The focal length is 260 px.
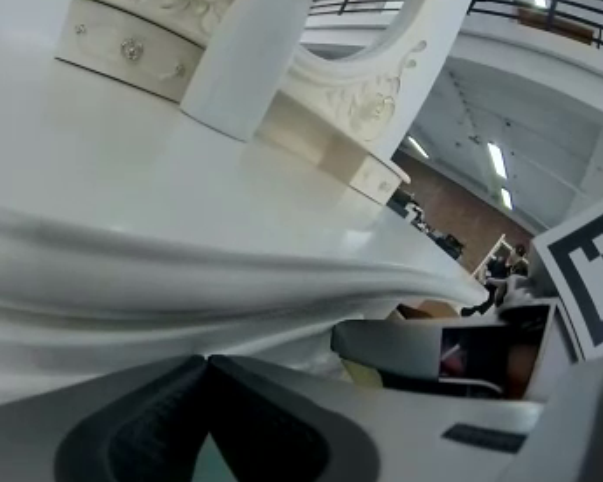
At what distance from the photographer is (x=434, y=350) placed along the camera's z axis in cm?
13.4

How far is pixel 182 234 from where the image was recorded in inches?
2.47

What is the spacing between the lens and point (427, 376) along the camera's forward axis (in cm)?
13.4

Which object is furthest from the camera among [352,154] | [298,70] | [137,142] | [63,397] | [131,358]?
[352,154]

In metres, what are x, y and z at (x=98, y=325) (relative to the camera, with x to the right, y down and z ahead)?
(-0.054, 0.026, 0.057)

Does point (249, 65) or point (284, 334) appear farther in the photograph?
point (249, 65)

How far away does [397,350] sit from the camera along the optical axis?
0.479ft

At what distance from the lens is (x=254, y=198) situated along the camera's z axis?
0.441 feet

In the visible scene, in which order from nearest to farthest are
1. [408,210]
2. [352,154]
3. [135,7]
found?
1. [135,7]
2. [352,154]
3. [408,210]

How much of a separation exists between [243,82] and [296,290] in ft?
0.727

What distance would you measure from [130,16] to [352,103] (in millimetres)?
490

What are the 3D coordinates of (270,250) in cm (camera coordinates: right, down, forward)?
(-1.0, 0.3, 8.6)

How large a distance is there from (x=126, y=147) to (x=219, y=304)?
8.7cm

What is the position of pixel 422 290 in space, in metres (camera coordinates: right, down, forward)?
(0.105, 0.043, 0.235)

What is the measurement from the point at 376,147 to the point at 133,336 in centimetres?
73.2

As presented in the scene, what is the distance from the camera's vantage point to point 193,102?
8.71 inches

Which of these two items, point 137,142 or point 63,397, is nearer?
point 63,397

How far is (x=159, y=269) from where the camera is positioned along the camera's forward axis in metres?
0.055

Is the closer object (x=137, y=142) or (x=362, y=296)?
(x=137, y=142)

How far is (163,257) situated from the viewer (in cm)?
5.6

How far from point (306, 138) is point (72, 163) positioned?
47.4 centimetres

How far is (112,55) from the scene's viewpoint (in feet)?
0.620

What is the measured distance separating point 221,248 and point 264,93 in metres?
0.240
